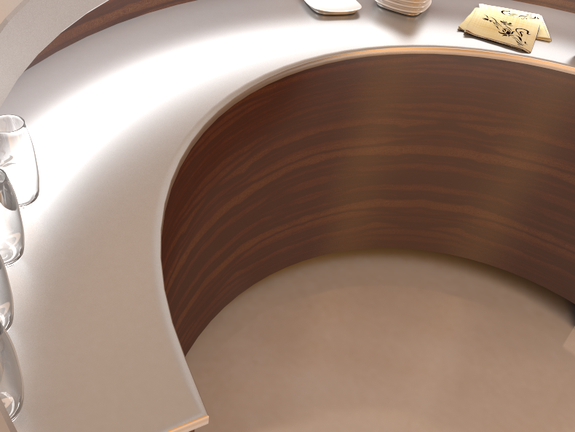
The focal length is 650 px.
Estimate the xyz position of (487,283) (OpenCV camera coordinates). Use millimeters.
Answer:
(680, 228, 2209)

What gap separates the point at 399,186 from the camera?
6.47 ft

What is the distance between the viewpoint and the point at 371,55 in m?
1.61

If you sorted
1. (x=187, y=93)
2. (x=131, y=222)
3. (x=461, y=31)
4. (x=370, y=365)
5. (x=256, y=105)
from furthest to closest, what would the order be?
(x=370, y=365), (x=461, y=31), (x=256, y=105), (x=187, y=93), (x=131, y=222)

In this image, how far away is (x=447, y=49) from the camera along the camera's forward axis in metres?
1.66

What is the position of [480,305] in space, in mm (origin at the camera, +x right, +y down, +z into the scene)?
(632, 292, 2123)

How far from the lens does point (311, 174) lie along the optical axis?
5.92ft

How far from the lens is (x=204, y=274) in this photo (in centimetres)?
164

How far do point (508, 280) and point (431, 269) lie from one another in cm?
27

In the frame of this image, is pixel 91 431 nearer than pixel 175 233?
Yes

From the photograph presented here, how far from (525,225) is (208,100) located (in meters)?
1.16

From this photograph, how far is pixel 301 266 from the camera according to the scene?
84.8 inches

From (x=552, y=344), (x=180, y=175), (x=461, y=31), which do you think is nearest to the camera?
(x=180, y=175)

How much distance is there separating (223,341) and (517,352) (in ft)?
2.94

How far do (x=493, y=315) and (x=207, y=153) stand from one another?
1.20 m

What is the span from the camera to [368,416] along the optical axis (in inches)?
69.2

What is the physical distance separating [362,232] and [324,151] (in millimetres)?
400

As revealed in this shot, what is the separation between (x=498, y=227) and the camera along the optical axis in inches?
80.6

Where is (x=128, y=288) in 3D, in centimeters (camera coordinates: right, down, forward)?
(-22, 10, 91)

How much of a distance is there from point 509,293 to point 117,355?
166cm

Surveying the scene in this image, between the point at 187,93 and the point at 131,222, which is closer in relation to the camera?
the point at 131,222

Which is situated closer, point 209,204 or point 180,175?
point 180,175

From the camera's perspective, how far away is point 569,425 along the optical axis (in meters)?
1.82
